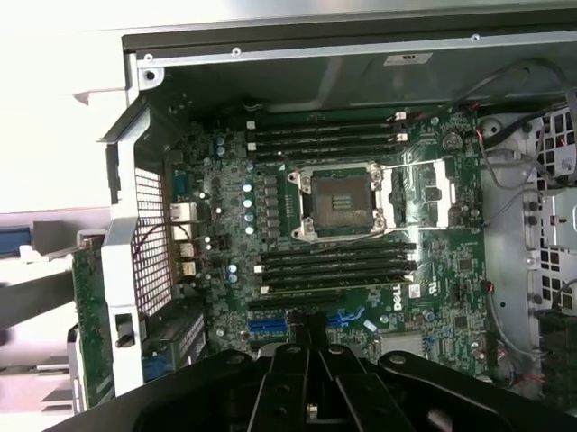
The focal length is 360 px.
- Estimate the camera's range to the spot at (177, 23). Tell me briefly.
- It's 19.9 cm away.
- What's the depth of the spot at (503, 368) in this frame? Tell me briefly.
- I'd say 35.9 cm.
- Along the viewing direction, how far away is the spot at (485, 254)? Tell me briefly.
- Maybe 35.6 cm.
- What's the range from the camera to the spot at (124, 72)? Tell me briefly.
- I'd estimate 19.8 cm.
- What depth would a depth sensor at the camera report for the spot at (563, 310)? Tell me briefly.
- It's 33.8 cm away.
- depth from camera for the spot at (320, 246)
Tell me briefly.
- Around 35.2 cm.
